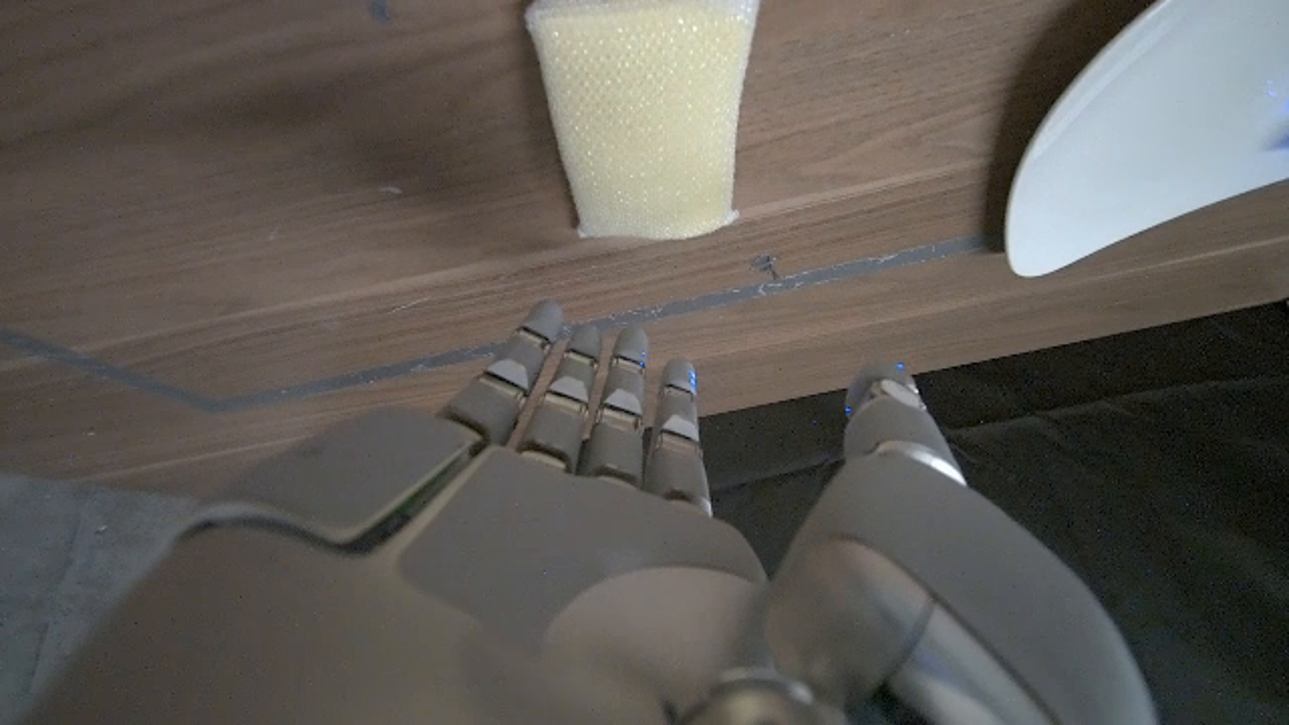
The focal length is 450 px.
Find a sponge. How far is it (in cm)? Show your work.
Location: (643, 117)
Edges: (552, 119), (738, 119)
Apparent size = 738 − 552 = 186 px
True size ≈ 7.0 cm
Depth = focal length × true size ÷ apparent size = 450 × 7.0 ÷ 186 = 16.9 cm
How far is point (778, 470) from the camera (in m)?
0.486
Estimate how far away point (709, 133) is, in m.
0.174
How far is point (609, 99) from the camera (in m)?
0.155
